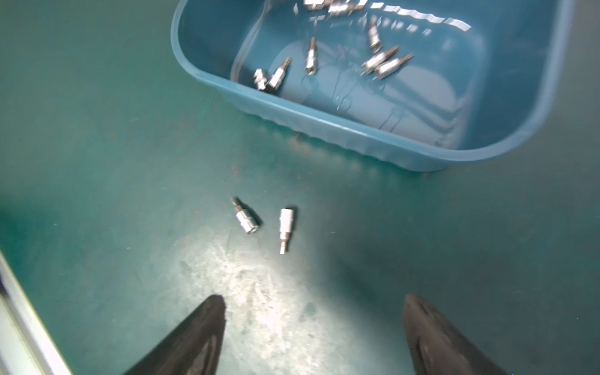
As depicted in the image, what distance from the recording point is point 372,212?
18.1 centimetres

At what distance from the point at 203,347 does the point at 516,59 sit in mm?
254

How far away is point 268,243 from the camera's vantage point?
188 millimetres

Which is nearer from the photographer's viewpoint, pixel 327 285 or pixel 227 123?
pixel 327 285

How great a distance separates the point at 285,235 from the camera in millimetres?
182

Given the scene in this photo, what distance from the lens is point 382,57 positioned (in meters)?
0.20

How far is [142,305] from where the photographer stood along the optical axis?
0.19 meters

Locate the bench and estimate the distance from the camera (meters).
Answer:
(94, 137), 0.239 meters

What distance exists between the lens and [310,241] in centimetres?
18.3

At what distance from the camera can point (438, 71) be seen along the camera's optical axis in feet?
0.65

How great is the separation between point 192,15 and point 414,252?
24.6 cm

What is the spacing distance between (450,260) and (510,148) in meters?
0.09

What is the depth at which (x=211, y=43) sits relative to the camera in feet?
0.64

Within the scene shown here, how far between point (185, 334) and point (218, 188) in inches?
5.77

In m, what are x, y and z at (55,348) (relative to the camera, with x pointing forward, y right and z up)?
(0.193, -0.208, -0.128)

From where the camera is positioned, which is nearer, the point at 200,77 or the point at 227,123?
the point at 200,77

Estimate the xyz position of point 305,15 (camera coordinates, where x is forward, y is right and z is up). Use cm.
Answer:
(23.3, 0.6, 17.2)

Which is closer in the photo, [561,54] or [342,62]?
[561,54]
